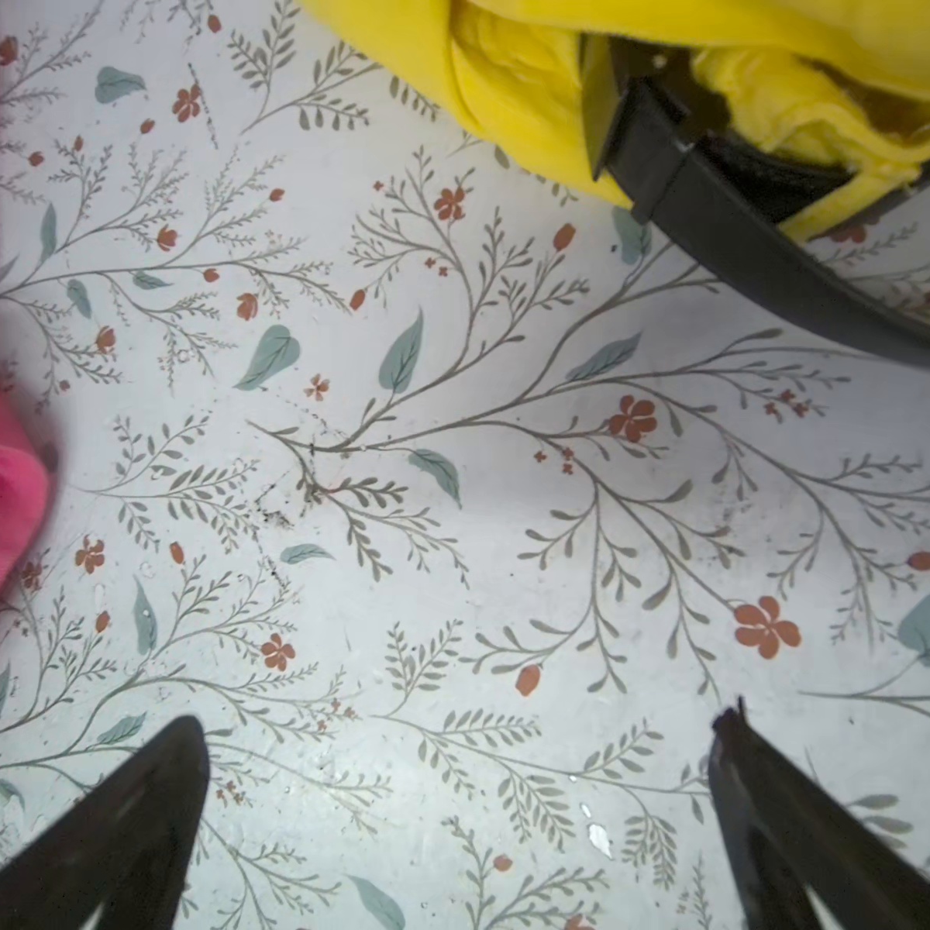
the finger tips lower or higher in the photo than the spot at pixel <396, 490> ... lower
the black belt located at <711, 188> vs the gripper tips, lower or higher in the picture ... higher
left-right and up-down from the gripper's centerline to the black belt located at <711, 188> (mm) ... right: 67, up: 85
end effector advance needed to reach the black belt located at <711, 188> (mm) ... 94
